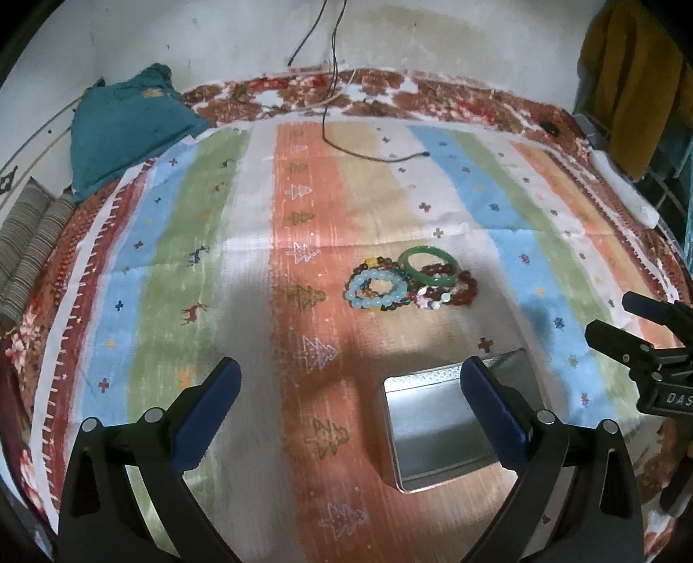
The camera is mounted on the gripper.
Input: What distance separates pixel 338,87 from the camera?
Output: ~68.8cm
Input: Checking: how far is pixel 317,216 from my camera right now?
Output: ~37.6cm
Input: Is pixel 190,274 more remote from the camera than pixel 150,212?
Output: no
